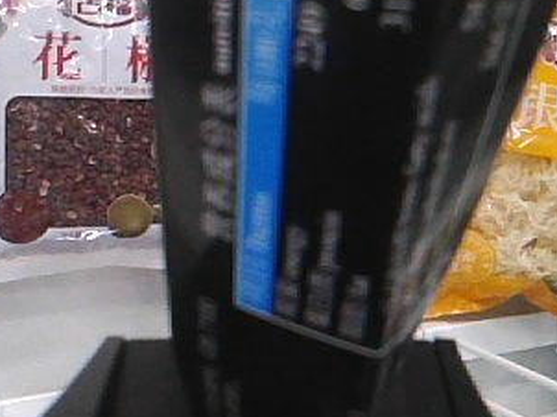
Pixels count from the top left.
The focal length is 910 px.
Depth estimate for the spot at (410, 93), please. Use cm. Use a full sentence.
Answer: The range from the camera to the spot at (410, 93) is 5.9 cm.
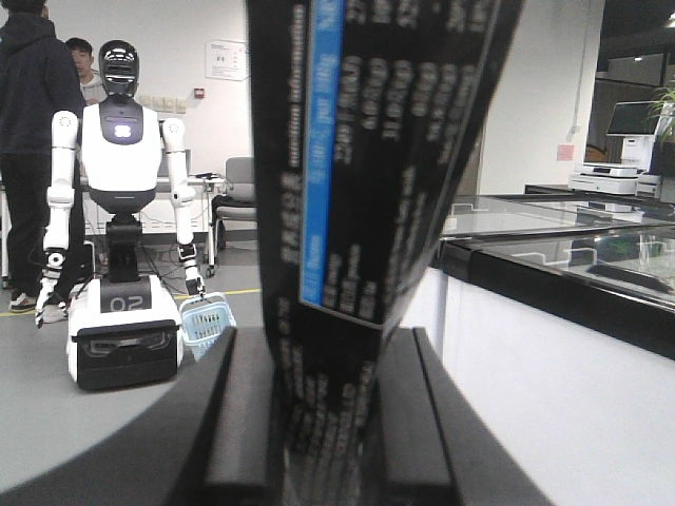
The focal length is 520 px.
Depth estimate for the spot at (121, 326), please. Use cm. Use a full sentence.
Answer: The range from the camera to the spot at (121, 326) is 212.8 cm.
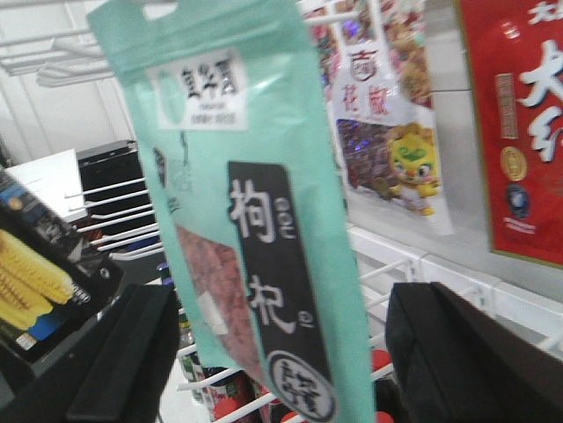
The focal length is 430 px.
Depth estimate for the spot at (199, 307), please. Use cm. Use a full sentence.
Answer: The range from the camera to the spot at (199, 307) is 21.4 cm.
